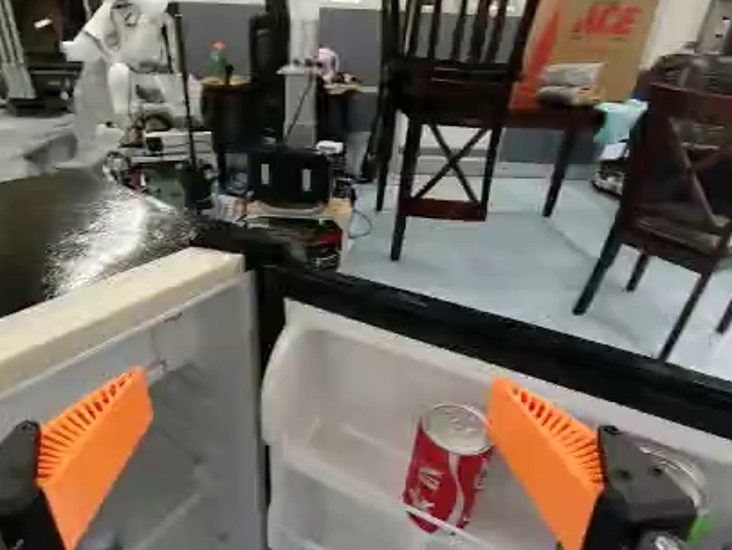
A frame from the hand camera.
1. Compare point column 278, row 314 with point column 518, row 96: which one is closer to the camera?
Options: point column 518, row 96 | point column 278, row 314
point column 278, row 314
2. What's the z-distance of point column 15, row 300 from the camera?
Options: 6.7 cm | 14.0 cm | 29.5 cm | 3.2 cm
29.5 cm
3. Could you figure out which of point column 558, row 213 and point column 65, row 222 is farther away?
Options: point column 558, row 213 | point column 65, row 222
point column 558, row 213
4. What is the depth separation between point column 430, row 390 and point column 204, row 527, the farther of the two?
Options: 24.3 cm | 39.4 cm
24.3 cm
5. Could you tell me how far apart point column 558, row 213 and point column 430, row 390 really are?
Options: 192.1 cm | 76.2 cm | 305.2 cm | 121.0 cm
305.2 cm
